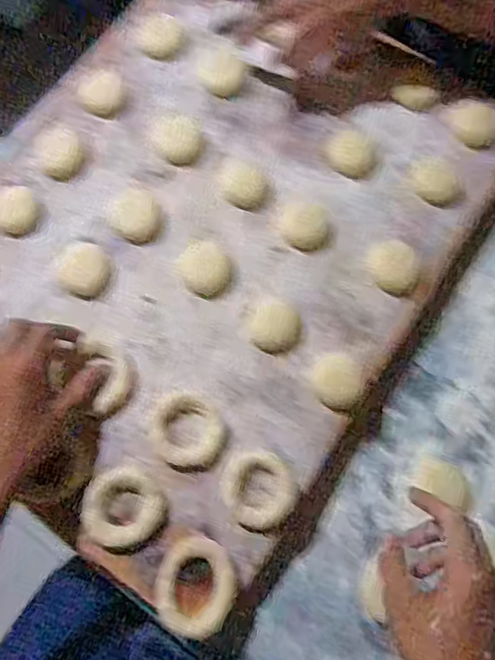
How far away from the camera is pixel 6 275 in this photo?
0.485 m

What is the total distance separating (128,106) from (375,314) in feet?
1.075

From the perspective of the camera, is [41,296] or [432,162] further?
[432,162]

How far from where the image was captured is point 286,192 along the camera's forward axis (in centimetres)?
53.4

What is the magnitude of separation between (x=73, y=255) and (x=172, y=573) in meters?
0.295

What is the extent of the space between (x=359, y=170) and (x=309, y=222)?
0.243ft

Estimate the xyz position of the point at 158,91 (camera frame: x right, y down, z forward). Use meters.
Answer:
(-0.095, -0.251, 0.553)

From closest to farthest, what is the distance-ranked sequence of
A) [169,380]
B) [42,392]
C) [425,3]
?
1. [42,392]
2. [169,380]
3. [425,3]

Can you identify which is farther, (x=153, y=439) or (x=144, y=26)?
(x=144, y=26)

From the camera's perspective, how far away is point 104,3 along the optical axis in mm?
562

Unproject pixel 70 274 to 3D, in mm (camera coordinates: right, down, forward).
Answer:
(-167, -52, 491)

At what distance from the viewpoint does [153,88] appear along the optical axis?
1.819ft

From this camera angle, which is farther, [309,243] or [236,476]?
[309,243]

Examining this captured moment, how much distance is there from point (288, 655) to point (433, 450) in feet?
0.730

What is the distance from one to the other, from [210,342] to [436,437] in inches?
9.12

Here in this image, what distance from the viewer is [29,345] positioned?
16.62 inches

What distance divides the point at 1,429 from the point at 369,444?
328 millimetres

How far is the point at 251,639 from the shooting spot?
1.547 feet

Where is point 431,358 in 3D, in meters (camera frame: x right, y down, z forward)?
(0.177, 0.027, 0.551)

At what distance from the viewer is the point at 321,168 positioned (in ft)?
1.773

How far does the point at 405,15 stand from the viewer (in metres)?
0.545

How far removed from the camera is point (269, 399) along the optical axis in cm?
49.0

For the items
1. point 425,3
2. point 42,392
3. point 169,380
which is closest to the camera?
point 42,392
